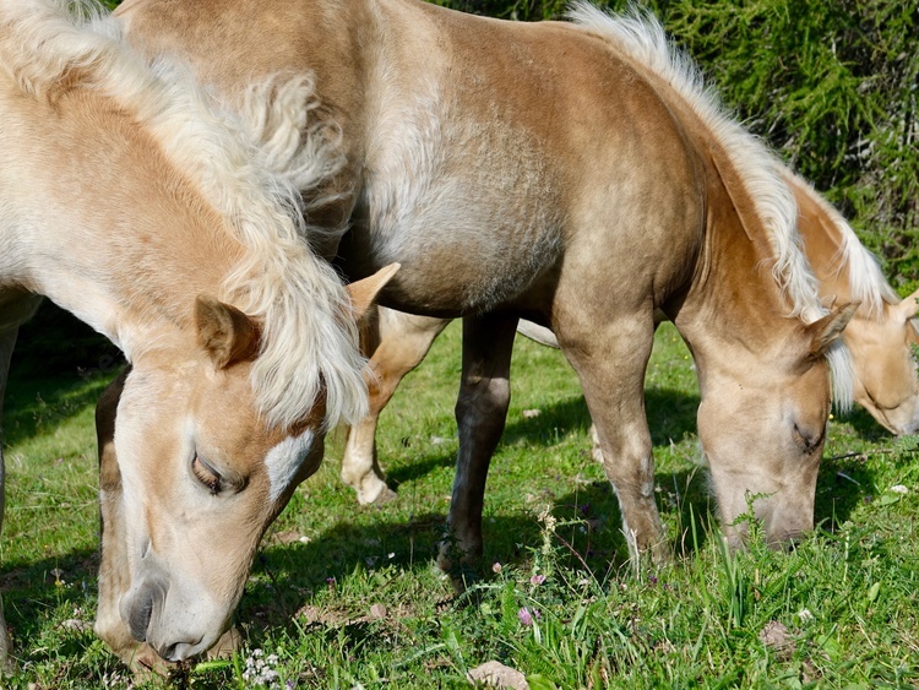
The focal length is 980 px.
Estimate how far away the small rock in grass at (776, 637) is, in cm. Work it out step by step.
Edge pixels: (763, 627), (794, 650)
Actual span ≈ 10.3 cm
Apparent span = sqrt((794 - 763)^2 + (650 - 627)^2) = 39 px
Distance from the camera = focal length * actual span / apparent span = 980 * 10.3 / 39 = 258.8 cm
